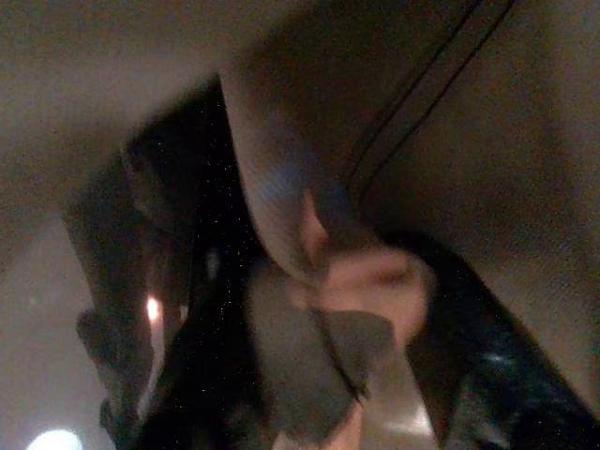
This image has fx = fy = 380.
Pixel <367, 328> appears at a camera distance of 67mm.
From pixel <226, 299> to pixel <455, 336> it is 38mm.
The estimated depth of pixel <475, 401> from the camera is 57mm.
Relative to the camera, pixel <226, 299> sits at a depth of 65mm.
Relative to the camera, pixel <367, 331> sits at a depth of 67mm.
The distance from pixel <454, 307> to pixel <487, 310> is 5mm.
